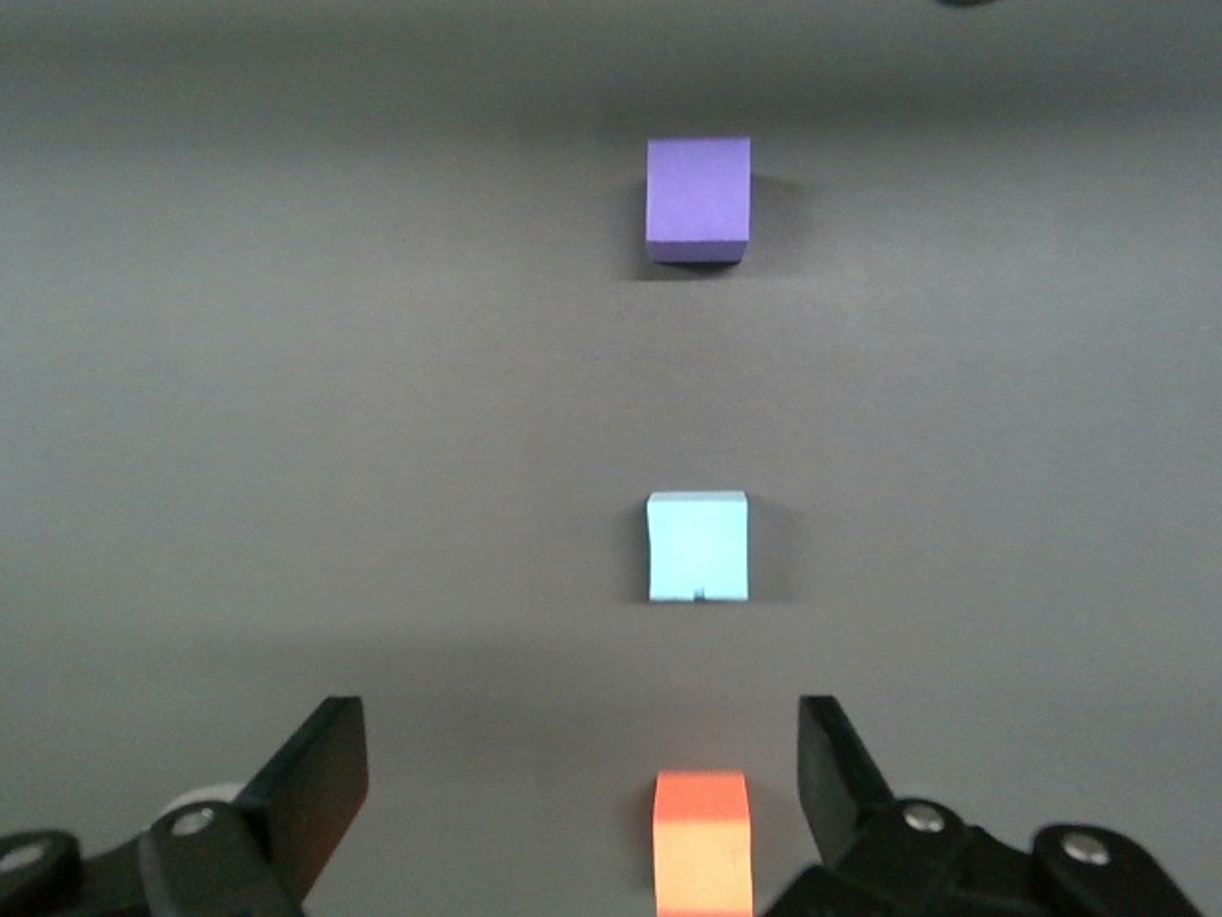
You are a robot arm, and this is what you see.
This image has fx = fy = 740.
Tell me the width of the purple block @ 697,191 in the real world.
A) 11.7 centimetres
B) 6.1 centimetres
B

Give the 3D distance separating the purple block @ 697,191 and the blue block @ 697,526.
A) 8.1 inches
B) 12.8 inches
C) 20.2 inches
A

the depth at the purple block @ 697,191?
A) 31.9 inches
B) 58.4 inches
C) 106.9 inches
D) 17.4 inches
D

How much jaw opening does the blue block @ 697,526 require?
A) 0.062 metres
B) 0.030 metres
A

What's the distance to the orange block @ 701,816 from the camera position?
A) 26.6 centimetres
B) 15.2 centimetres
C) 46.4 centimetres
C

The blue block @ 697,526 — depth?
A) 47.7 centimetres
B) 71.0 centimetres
A

